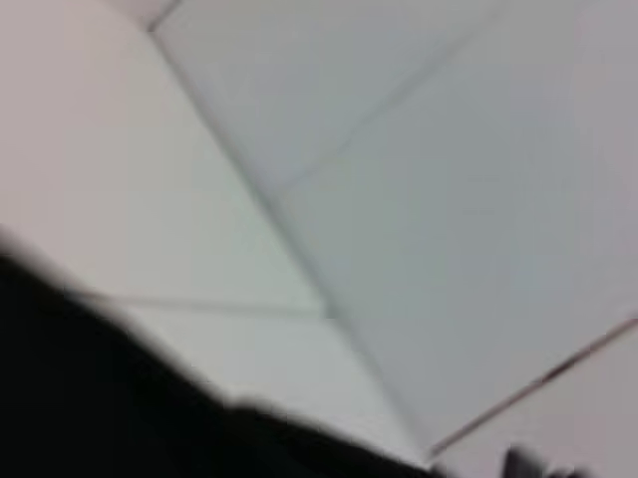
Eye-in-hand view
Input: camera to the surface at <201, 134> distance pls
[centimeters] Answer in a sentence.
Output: Its depth is about 80.3 centimeters.
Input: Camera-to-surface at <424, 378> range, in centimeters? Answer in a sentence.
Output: Its depth is about 70.2 centimeters.
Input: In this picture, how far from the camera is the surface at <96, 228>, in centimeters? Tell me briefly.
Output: 46.8 centimeters, roughly.
